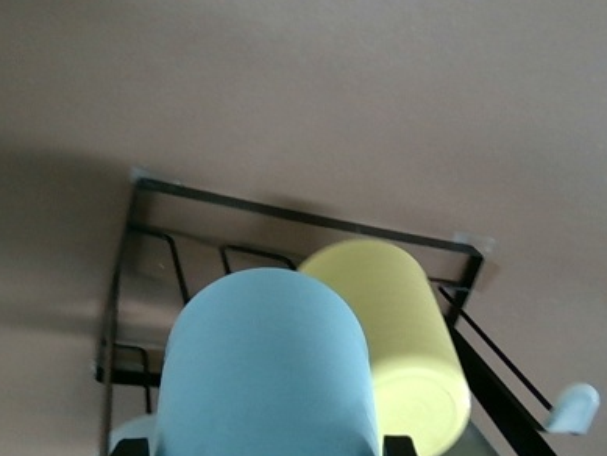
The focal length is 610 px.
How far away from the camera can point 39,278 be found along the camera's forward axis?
34.2 centimetres

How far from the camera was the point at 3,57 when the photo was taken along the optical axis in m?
0.29

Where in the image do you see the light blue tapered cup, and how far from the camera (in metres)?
(266, 438), 0.131 metres

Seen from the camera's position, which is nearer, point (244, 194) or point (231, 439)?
point (231, 439)

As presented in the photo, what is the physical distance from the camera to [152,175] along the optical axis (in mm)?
334

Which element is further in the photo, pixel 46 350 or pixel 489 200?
pixel 489 200

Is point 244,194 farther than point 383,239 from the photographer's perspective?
No

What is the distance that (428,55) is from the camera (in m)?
0.35

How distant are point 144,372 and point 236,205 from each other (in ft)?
0.40

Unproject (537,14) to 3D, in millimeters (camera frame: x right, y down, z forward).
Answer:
(137, -124, 352)

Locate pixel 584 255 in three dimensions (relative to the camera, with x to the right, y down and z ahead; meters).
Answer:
(0.206, 0.020, 0.441)

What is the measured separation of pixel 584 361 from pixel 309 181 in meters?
0.29

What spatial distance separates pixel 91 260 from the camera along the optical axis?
0.34 metres

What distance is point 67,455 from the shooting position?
398mm

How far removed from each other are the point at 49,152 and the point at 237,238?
0.376 ft

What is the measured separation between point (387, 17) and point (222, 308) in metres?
0.22

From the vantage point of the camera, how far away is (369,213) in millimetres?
380

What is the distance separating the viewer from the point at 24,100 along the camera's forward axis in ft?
0.99
